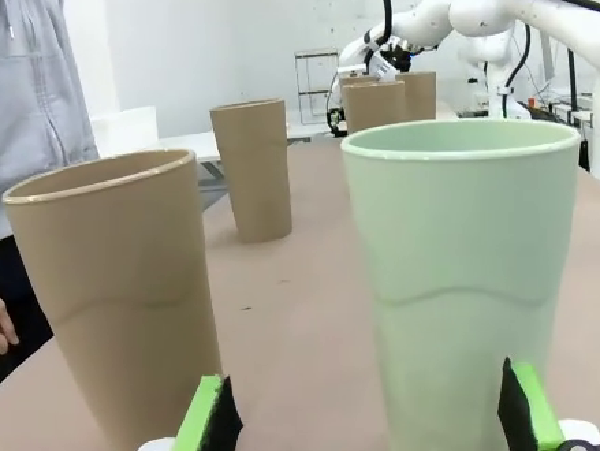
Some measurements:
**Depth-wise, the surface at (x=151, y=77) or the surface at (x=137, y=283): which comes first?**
surface at (x=137, y=283)

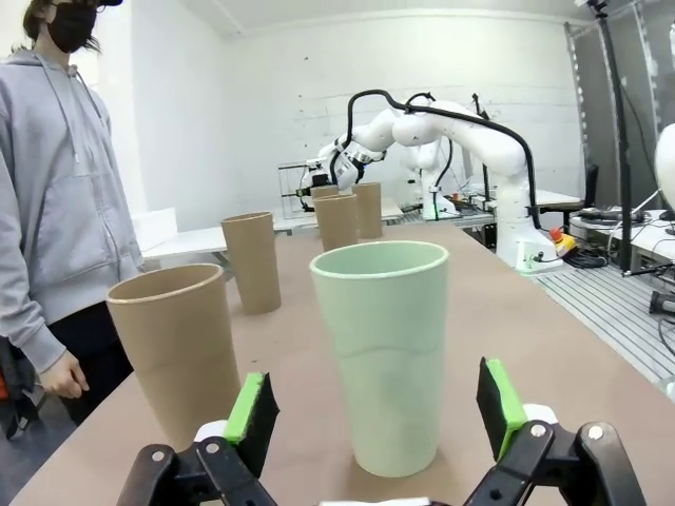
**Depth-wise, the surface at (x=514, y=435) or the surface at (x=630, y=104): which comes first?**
surface at (x=514, y=435)

